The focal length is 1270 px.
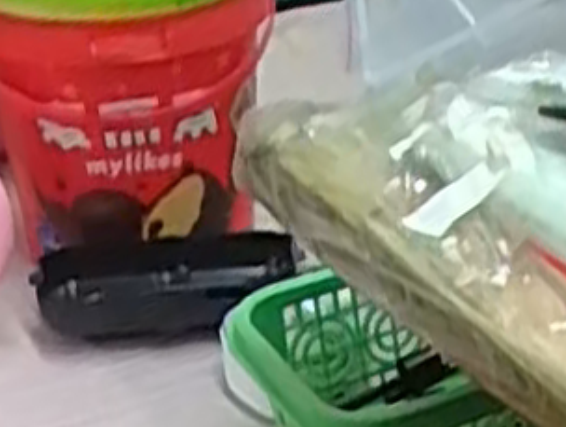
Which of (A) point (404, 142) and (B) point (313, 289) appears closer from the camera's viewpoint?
(A) point (404, 142)

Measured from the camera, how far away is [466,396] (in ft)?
1.24

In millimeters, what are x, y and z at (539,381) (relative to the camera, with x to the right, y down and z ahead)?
(52, 34, 254)

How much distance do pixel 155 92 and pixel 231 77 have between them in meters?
0.04

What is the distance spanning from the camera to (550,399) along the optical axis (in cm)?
25.1

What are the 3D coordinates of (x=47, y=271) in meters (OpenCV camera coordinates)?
(-0.099, 0.024, 0.538)

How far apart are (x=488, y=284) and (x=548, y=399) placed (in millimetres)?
37

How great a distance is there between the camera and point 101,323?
21.01 inches

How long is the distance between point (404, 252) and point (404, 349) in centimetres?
16.5

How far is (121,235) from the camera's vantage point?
1.812 ft

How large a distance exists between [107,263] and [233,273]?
0.06m

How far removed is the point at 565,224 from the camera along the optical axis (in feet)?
0.92

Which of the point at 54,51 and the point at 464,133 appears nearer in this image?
the point at 464,133

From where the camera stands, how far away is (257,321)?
0.42m

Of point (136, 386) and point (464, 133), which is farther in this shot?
point (136, 386)

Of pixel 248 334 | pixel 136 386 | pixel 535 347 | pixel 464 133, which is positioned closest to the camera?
pixel 535 347

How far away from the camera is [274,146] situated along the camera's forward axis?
0.36 m

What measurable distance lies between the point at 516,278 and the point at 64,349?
286mm

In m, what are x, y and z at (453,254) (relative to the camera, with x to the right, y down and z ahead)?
(0.039, 0.009, 0.292)

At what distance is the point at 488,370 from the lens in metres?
0.27

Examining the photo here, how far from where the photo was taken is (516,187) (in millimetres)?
297

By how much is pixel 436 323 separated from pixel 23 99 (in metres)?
0.29

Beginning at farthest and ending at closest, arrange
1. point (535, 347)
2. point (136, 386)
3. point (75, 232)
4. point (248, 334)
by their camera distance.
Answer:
point (75, 232), point (136, 386), point (248, 334), point (535, 347)
